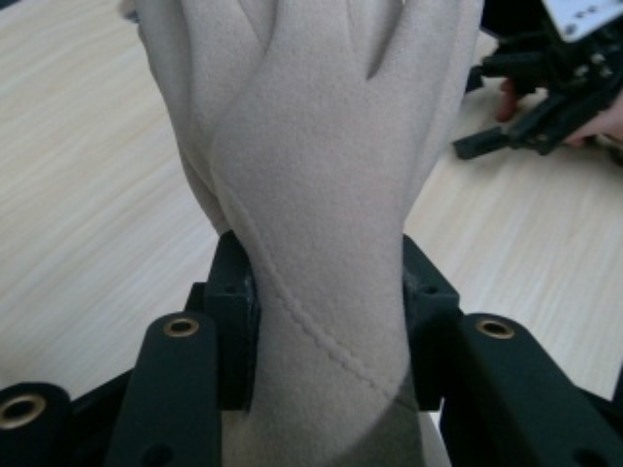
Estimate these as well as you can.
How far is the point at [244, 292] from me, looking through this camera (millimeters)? 78 millimeters
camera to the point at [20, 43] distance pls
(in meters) 0.356 meters
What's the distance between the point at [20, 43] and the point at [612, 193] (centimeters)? 56.0 centimeters
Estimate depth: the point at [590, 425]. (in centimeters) 5.5 centimeters
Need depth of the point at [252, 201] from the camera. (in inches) 3.3 inches
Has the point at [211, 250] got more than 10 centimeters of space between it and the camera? yes
